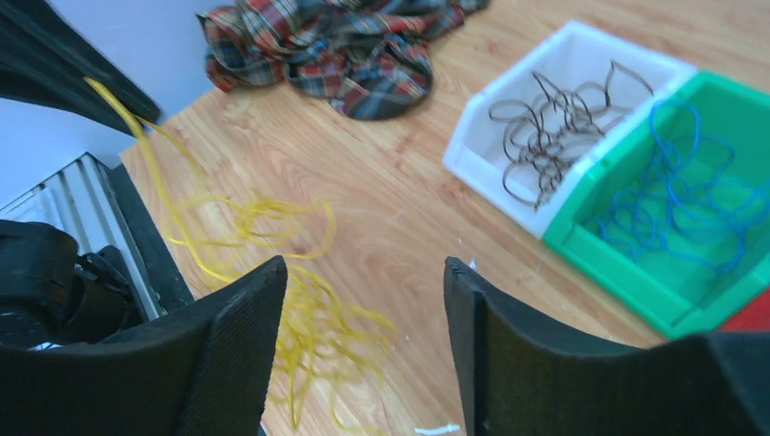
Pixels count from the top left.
<question>What's the lateral misalignment of the white plastic bin @ (573, 58) relative to the jaws, in cm?</question>
<answer>right 19.6cm</answer>
<question>Please find the distance between the green plastic bin @ (650, 282) and the gripper's fingertips. Answer in cm.</question>
<answer>22.9cm</answer>
<question>How far must the end effector move forward until its tips are level with the plaid cloth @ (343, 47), in cm?</question>
<answer>38.8cm</answer>
<question>How far forward must the end effector still travel before its fingertips draw level with the white plastic bin @ (573, 58), in cm?</question>
<answer>28.8cm</answer>
<question>can u tell if the plaid cloth is left or right of gripper</question>
<answer>left</answer>
